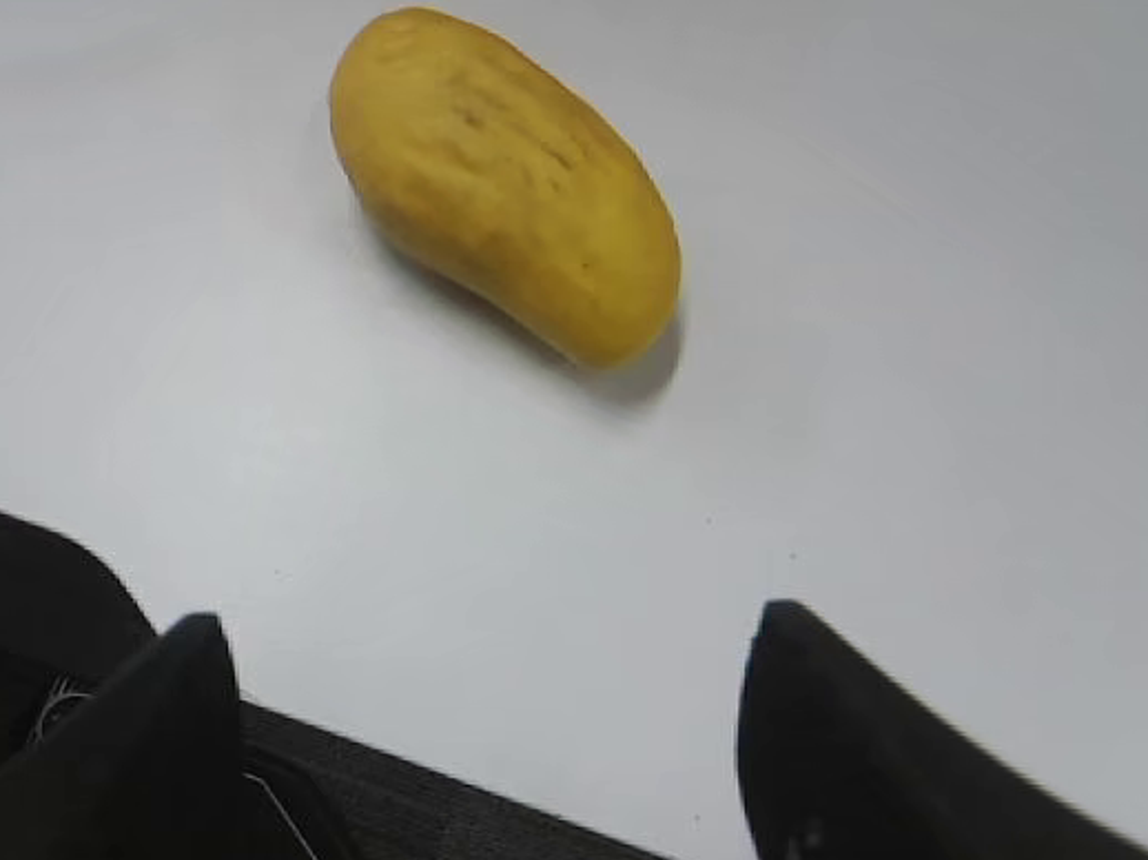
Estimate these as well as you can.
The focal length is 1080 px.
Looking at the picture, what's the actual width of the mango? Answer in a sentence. A gripper closing on the mango needs an opening of about 2.3in.
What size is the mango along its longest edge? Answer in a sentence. End to end, the mango spans about 4.4in.
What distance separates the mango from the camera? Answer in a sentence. Relative to the camera, the mango sits at a depth of 10.6in.
